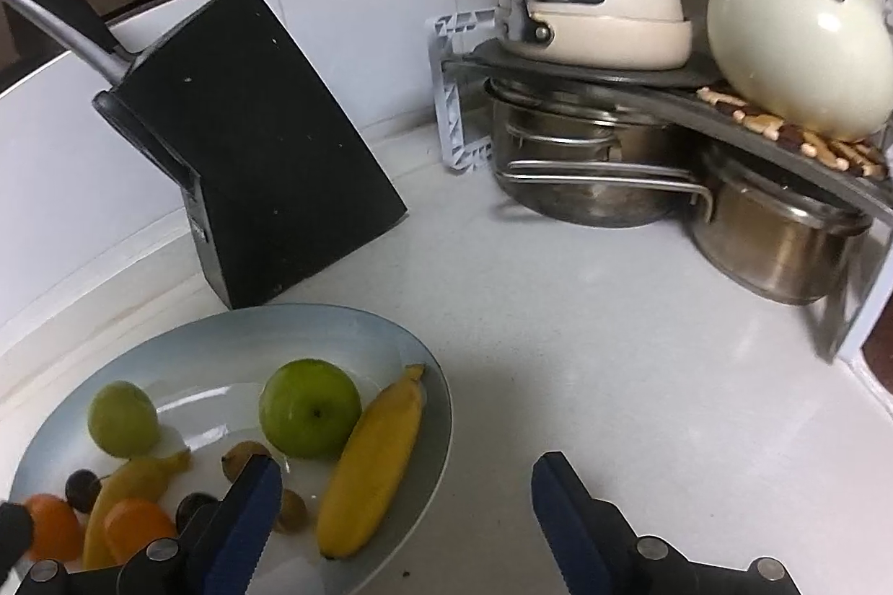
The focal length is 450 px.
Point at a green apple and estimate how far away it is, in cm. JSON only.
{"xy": [309, 406], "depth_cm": 20.0}
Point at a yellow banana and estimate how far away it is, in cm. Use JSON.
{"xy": [144, 477], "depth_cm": 20.9}
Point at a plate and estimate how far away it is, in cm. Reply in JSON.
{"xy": [204, 373], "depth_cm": 28.3}
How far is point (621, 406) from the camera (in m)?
0.22
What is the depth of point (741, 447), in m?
0.19
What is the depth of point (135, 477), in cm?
20.6
